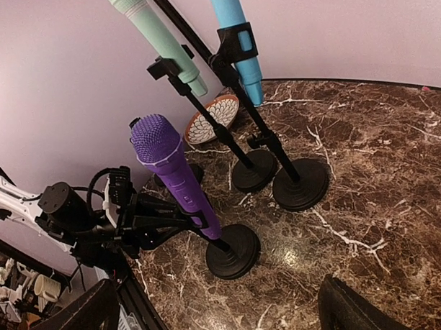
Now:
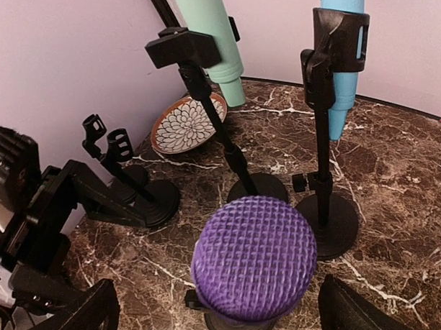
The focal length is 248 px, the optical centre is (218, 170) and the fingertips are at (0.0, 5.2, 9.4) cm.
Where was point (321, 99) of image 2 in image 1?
[227, 79]
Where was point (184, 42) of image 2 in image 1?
[162, 64]
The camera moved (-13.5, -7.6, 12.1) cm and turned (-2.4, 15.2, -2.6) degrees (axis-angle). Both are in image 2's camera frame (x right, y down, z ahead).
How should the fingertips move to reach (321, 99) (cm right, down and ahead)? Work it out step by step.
Same point in image 1: (227, 79)
Lens distortion: large, but it has little effect on this depth
Without the rotation = (227, 79) rotated by (2.4, -15.2, 2.6) degrees = (164, 64)
Parallax in x = 164 − 321 = -157 px
Pixels from centre = 164 − 218 = -54 px
Depth = (focal length × move right − pixels from centre × move ahead) / parallax = (248 × (-13.5) − (-54) × 12.1) / (-157) = (-3348 − (-653.4)) / (-157) = -2694.6 / (-157) = 17.2 cm
Right of the camera ≈ 7.9 cm
Down from the camera ≈ -5.4 cm
From the fingertips = (right, down, depth) − fingertips = (7.9, -5.4, 17.2) − (0.0, 5.2, 9.4) = (7.9, -10.6, 7.8) cm
Between the fingers? no
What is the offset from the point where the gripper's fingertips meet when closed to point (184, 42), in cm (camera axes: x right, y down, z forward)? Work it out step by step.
Same point in image 1: (162, 64)
Lens distortion: too large to triangulate
Estimated depth ≈ 18.3 cm
Right of the camera ≈ -2.8 cm
Down from the camera ≈ -10.5 cm
From the fingertips = (right, down, depth) − fingertips = (-2.8, -10.5, 18.3) − (0.0, 5.2, 9.4) = (-2.8, -15.7, 8.9) cm
Between the fingers? no
